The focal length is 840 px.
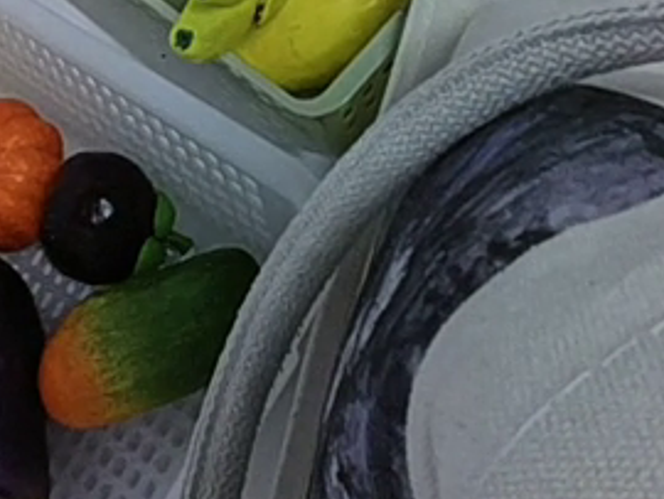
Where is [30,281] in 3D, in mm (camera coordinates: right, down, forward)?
(-165, 19, 441)

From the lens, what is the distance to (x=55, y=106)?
1.375 ft

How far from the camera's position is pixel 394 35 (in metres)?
0.35

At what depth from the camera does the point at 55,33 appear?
1.191 ft

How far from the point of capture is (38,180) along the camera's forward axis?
15.93 inches

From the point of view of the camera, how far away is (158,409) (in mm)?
413

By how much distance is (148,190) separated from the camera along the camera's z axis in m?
0.40

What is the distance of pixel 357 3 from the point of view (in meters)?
0.39

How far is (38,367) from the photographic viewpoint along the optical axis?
0.39 metres

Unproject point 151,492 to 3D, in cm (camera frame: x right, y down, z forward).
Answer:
(-9.2, 12.1, 40.4)

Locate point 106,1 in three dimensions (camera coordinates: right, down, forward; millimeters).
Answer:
(-139, -146, 481)

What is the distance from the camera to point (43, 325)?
433 mm
